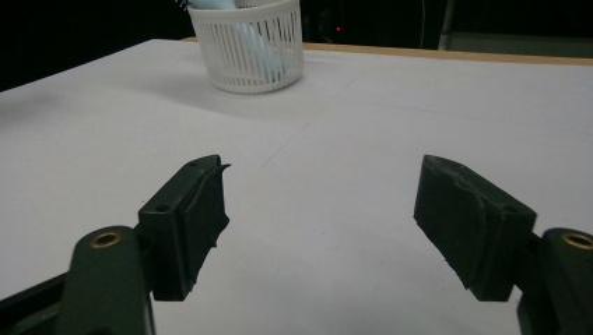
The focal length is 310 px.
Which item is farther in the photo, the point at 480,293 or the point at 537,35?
the point at 537,35

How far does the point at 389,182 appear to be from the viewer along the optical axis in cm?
21.4

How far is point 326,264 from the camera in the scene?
16.7 centimetres

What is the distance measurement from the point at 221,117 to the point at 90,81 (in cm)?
29.3

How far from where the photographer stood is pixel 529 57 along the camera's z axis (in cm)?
39.2

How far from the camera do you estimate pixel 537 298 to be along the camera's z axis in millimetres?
65

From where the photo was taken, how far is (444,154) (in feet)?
0.76

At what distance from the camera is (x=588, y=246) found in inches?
2.54

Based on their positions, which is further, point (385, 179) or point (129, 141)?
point (129, 141)

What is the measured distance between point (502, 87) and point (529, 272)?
30.6 cm

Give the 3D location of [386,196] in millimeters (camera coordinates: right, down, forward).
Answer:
(61, 19, 203)

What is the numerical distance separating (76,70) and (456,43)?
1.55 meters

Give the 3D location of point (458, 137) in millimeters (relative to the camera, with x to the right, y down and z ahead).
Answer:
(132, -24, 247)

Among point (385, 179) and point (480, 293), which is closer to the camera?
point (480, 293)

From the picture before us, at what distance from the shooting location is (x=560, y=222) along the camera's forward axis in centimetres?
17.3

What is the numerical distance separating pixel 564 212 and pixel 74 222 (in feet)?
1.04

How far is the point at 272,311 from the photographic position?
149mm
